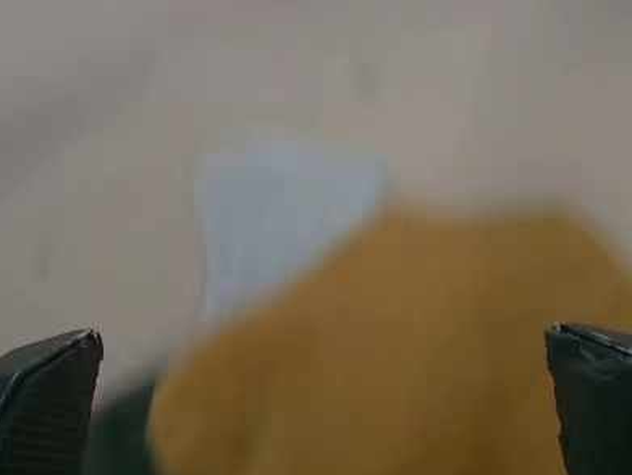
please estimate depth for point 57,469 From where the picture was taken, point 57,469 is about 78 mm away.
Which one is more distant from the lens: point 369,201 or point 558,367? In this photo, of point 369,201 and point 558,367, the more distant one is point 369,201.
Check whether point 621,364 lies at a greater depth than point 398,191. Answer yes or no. no
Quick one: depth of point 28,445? The camera is separated from point 28,445 by 68 mm.
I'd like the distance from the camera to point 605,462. The z-distance from the camera to point 605,462 is 83 mm.
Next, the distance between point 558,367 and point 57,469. A straight line from point 558,367 to point 57,469 would be 73 mm long.
